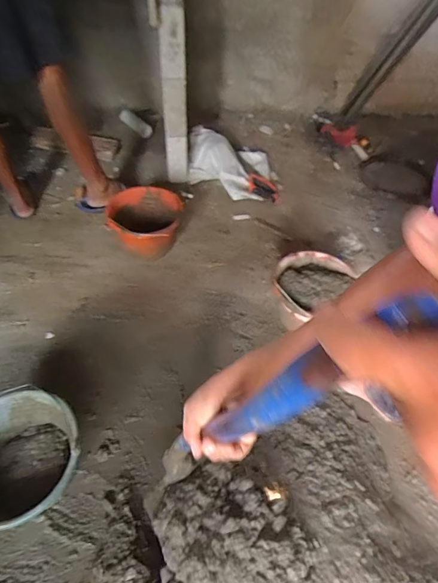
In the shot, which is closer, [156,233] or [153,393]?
[153,393]

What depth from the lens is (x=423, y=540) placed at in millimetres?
803

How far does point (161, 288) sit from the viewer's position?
4.017ft

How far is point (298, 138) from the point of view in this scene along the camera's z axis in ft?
5.777

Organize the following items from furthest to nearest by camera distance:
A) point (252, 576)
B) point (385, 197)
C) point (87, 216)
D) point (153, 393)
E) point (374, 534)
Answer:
point (385, 197) → point (87, 216) → point (153, 393) → point (374, 534) → point (252, 576)

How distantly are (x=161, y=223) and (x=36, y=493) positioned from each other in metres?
0.892

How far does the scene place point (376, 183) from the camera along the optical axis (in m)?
1.561

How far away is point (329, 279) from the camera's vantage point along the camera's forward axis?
1062 mm

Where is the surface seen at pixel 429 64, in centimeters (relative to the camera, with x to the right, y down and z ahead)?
(87.6, -94.6, 164.7)

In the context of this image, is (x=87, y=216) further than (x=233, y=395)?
Yes

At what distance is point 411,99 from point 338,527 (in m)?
1.752

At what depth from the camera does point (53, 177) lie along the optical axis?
1.499 metres

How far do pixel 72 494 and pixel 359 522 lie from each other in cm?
58.3

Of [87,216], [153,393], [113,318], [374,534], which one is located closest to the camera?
[374,534]

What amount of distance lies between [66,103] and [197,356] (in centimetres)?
76.4

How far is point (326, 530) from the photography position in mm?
735

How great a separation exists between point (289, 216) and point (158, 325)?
2.163ft

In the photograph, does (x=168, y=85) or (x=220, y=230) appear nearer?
(x=168, y=85)

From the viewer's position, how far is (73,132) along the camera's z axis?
115.6 cm

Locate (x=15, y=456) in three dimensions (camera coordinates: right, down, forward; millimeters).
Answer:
(-426, 345, 829)

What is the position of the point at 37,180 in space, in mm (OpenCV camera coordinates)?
(-673, -411, 1470)

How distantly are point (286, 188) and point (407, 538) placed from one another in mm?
1181

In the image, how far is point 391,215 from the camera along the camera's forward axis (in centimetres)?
145.5
